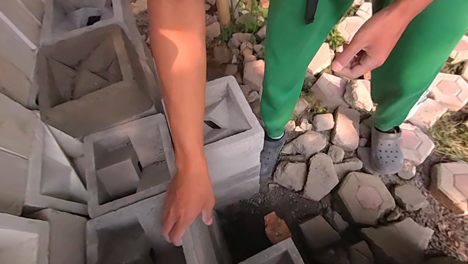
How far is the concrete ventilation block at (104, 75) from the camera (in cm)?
54.7
